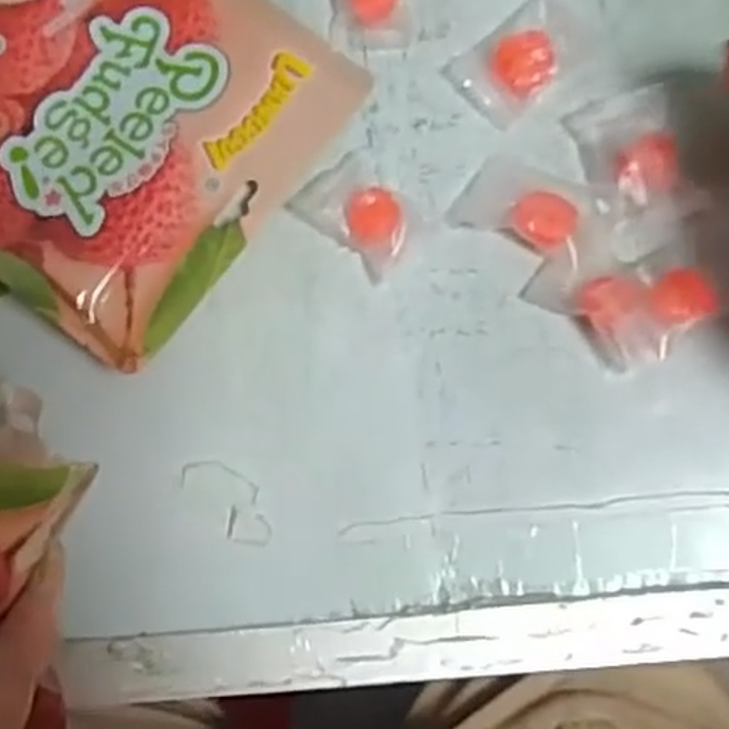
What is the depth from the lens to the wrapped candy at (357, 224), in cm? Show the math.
Edge pixels: (314, 177), (402, 256)
Real size across the view ≈ 4.6 cm
Apparent size = sqrt((402 - 314)^2 + (256 - 177)^2) = 118 px
Focal length ≈ 970 px
Distance from the camera = focal length * real size / apparent size = 970 * 4.6 / 118 = 37.8 cm
